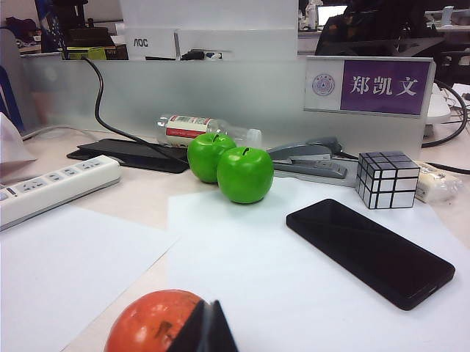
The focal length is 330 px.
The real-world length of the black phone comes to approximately 169 mm.
